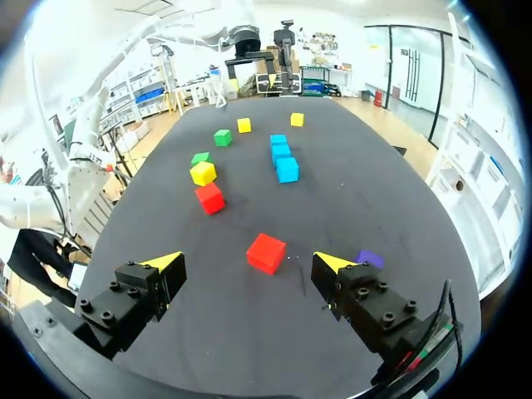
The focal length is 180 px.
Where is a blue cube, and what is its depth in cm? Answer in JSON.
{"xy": [287, 166], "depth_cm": 27.2}
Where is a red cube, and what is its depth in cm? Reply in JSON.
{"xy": [209, 195], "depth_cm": 23.6}
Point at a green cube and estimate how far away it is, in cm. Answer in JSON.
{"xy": [222, 136], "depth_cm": 38.3}
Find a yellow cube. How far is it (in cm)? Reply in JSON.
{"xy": [204, 172], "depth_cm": 28.1}
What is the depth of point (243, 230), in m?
0.227
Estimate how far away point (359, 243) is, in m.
0.192
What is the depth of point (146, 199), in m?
0.290
